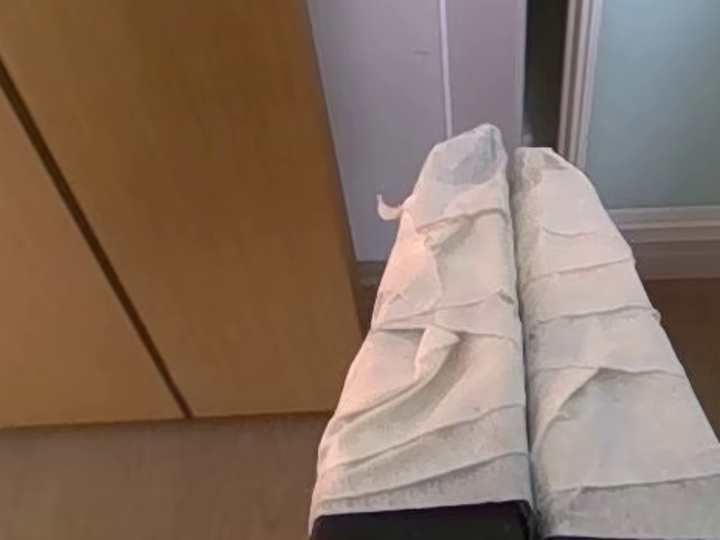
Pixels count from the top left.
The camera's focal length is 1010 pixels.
Which is the more faraway one, the spot at column 446, row 114 or the spot at column 213, row 537?
the spot at column 213, row 537
what's the real distance the spot at column 446, row 114 to the spot at column 98, row 10
I need it in cm.
~31.6 centimetres
Which is the more distant of the spot at column 624, row 191 and the spot at column 255, row 298?
the spot at column 624, row 191
I'd like the distance from the camera to the spot at column 98, row 10. I need it in cm.
~49.9 centimetres
